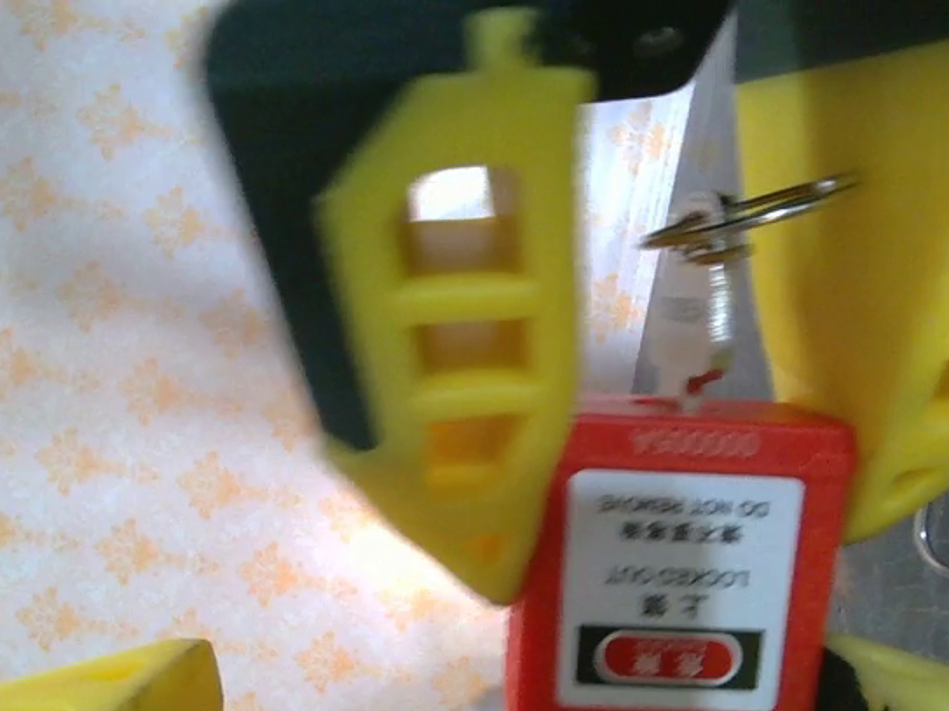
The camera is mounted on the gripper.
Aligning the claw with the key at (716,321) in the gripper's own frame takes 28 mm to the right and 46 mm up.
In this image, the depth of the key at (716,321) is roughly 86 mm.
